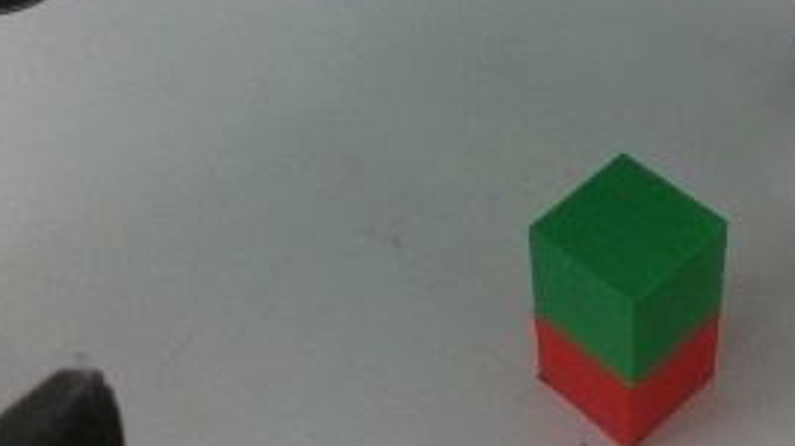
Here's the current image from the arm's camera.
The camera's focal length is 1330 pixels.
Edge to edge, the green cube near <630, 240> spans 0.069m.
